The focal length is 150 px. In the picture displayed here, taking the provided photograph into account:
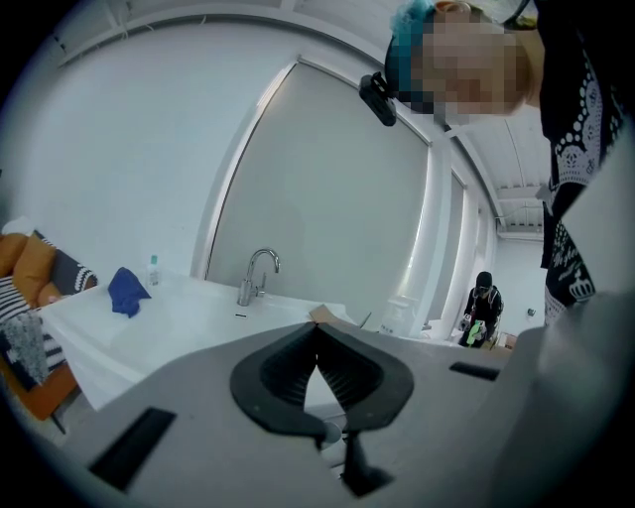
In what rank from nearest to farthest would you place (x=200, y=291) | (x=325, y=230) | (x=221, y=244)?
(x=200, y=291)
(x=221, y=244)
(x=325, y=230)

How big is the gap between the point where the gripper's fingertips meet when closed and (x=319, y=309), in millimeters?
630

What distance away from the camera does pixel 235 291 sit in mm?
606

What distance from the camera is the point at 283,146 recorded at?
0.791 metres

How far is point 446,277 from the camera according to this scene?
1.532m

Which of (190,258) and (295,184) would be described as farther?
(295,184)

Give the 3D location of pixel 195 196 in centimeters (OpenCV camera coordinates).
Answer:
(-52.2, -24.2, 53.2)

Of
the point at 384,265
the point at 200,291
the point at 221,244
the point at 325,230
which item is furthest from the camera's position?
the point at 384,265

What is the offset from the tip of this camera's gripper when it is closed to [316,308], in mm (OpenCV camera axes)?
(-3, 219, 586)

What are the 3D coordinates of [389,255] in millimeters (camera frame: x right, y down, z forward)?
(612, 29, 1152)

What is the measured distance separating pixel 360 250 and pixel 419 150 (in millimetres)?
1343

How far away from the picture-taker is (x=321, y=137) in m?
0.863

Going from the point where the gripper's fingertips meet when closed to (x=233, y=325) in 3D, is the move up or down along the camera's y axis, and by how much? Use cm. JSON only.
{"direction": "down", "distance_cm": 22.3}

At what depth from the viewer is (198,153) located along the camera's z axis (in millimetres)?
509

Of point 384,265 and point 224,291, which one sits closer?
point 224,291

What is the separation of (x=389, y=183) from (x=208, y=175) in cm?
123.4

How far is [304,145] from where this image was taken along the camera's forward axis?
83.2cm

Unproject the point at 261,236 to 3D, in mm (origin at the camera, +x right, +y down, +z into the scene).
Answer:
(-299, -86, 805)

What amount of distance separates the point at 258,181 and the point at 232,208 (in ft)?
0.699

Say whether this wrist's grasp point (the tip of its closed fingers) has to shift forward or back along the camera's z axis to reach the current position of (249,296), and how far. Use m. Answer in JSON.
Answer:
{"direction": "forward", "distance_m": 0.475}

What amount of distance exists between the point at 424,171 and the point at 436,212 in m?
0.487

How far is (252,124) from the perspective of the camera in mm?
702

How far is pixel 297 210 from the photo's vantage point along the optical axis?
86.0cm

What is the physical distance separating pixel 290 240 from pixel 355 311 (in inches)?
28.74

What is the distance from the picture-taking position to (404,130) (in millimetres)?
1129

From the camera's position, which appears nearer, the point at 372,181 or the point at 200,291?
the point at 200,291

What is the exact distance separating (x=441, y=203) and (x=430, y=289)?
32.06 inches
